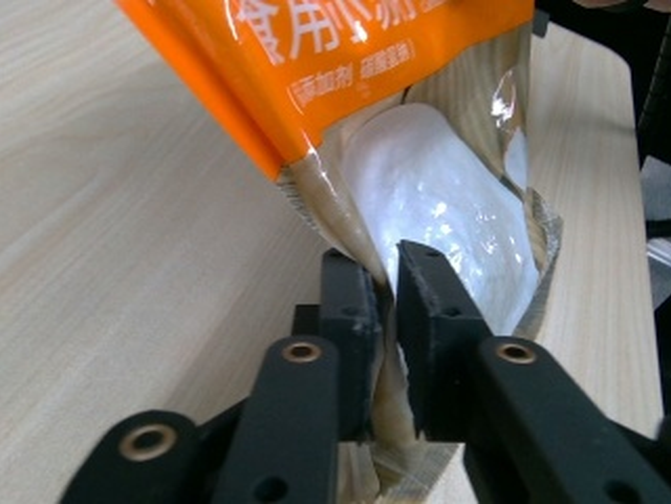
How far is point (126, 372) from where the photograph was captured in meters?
0.132

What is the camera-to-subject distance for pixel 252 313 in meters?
0.153

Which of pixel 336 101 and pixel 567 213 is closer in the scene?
pixel 336 101

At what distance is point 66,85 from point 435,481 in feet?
0.677

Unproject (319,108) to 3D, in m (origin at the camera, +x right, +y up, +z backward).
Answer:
(-0.003, 0.027, -0.086)

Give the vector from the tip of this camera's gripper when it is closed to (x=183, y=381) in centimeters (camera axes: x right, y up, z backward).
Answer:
(-5.6, -3.1, -2.1)

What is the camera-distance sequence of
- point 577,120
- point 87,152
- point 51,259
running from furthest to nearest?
point 577,120
point 87,152
point 51,259

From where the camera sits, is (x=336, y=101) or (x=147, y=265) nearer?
(x=336, y=101)

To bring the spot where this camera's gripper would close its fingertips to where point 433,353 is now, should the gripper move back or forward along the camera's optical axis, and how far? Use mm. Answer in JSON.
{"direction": "back", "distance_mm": 38}

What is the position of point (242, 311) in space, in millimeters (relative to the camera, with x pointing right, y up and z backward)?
(-31, -20, -152)

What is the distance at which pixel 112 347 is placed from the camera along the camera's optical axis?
13.5cm

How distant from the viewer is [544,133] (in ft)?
0.868

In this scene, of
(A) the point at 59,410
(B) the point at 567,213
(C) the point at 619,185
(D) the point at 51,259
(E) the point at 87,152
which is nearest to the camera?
(A) the point at 59,410

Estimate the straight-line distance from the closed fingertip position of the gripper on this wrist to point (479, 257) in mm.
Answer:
45

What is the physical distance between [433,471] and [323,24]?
11.1 cm

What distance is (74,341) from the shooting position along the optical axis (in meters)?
0.134

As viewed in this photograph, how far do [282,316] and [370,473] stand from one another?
6.2 cm

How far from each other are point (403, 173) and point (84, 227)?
0.362 ft

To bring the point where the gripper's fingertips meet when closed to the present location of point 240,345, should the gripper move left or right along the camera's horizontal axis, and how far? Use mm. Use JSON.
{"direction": "left", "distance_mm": 41}

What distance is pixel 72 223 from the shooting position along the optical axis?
156 millimetres

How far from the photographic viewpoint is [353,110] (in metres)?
0.095

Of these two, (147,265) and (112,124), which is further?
(112,124)

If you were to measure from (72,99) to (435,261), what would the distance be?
174 millimetres

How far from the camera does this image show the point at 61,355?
0.427 ft

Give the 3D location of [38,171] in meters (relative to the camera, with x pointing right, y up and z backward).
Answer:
(-0.108, 0.029, -0.165)

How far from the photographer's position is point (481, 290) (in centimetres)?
13.8

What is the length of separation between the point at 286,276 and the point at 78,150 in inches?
3.73
